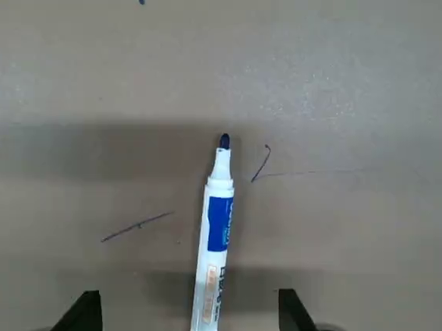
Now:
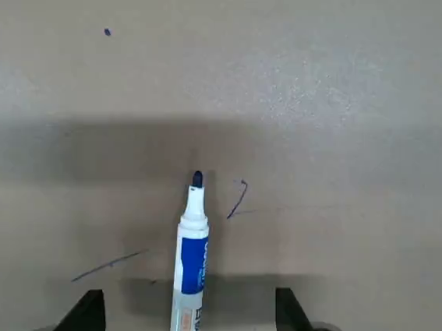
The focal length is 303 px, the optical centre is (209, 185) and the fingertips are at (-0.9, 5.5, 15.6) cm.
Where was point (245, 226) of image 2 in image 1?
[268, 189]
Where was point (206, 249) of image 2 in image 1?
[232, 209]
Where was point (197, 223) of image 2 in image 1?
[224, 183]
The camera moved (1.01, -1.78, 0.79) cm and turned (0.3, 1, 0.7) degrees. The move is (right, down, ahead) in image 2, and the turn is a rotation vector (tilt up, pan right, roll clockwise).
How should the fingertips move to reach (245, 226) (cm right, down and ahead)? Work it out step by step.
Match in image 1: (268, 189)
Lens distortion: small
Without the rotation = (268, 189) rotated by (-0.3, -1, -0.7) degrees = (263, 190)
Parallax in y = 190 - 226 = -36 px
Pixels from centre = 190 - 185 = 5 px
Depth = (focal length · move down - pixels from centre · move ahead) / parallax = (303 · (-1.78) - 5 · 0.79) / (-36) = (-539.34 - 3.95) / (-36) = -543.29 / (-36) = 15.1 cm
Right of the camera = (x - centre x) · depth / focal length = (245 - 209) · 15.1 / 303 = 1.8 cm
Down from the camera = (y - centre y) · depth / focal length = (226 - 185) · 15.1 / 303 = 2.0 cm
Offset = (right, down, depth) - fingertips = (1.8, 2.0, 15.1) - (-0.9, 5.5, 15.6) = (2.7, -3.5, -0.5) cm
Would the fingertips close on that exact spot? no
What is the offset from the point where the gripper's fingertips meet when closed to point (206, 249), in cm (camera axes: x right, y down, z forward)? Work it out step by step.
Match in image 1: (232, 209)
Lens distortion: small
Without the rotation = (232, 209) rotated by (-0.3, -1, -0.7) degrees = (227, 210)
Parallax in y = 210 - 249 = -39 px
Pixels from centre = 210 - 185 = 25 px
Depth = (focal length · move down - pixels from centre · move ahead) / parallax = (303 · (-1.78) - 25 · 0.79) / (-39) = (-539.34 - 19.75) / (-39) = -559.09 / (-39) = 14.3 cm
Right of the camera = (x - centre x) · depth / focal length = (206 - 209) · 14.3 / 303 = -0.1 cm
Down from the camera = (y - centre y) · depth / focal length = (249 - 185) · 14.3 / 303 = 3.0 cm
Offset = (right, down, depth) - fingertips = (-0.1, 3.0, 14.3) - (-0.9, 5.5, 15.6) = (0.8, -2.5, -1.3) cm
Would the fingertips close on that exact spot? no
